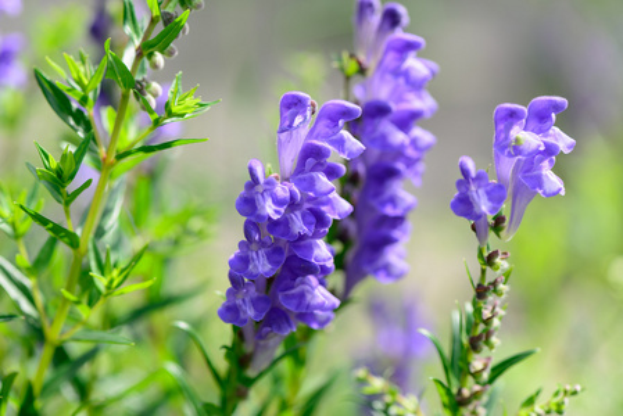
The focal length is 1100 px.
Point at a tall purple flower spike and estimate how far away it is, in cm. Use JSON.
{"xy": [290, 228], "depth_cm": 21.2}
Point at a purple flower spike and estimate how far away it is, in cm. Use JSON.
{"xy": [529, 153], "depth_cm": 21.3}
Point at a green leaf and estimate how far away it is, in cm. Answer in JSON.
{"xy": [157, 147], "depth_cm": 21.1}
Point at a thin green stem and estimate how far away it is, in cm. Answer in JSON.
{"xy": [88, 228], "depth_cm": 22.0}
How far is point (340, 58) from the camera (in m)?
0.26
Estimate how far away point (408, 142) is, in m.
0.26
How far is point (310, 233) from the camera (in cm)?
21.2
